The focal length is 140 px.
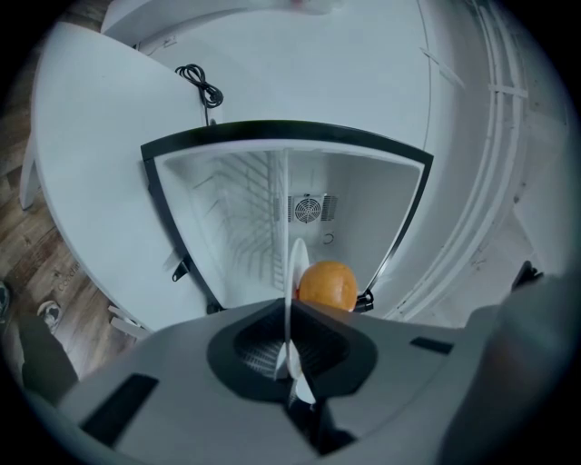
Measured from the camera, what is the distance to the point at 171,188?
154 millimetres

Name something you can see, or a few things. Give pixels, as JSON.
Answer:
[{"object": "wire shelf", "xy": [251, 218]}]

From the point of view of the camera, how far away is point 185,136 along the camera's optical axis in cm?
11.8

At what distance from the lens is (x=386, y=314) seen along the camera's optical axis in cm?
194.3

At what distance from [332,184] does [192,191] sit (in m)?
0.359

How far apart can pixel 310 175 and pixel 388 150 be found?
0.235 metres

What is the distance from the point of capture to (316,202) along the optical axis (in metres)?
0.407

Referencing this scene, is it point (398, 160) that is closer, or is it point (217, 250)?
point (398, 160)

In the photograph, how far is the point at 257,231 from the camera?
0.448 meters

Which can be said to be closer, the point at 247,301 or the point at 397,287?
the point at 247,301

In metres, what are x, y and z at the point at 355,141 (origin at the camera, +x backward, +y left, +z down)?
(-0.146, -0.083, -0.117)

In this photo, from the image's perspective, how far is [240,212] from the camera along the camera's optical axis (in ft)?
1.317

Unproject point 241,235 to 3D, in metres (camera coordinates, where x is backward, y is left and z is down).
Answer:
(-0.449, 0.166, 0.009)

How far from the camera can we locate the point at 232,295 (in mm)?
353

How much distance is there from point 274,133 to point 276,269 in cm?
38.8

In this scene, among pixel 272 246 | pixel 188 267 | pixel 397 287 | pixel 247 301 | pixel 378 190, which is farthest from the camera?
pixel 397 287

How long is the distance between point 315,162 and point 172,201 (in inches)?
13.31

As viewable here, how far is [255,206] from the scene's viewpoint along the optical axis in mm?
400
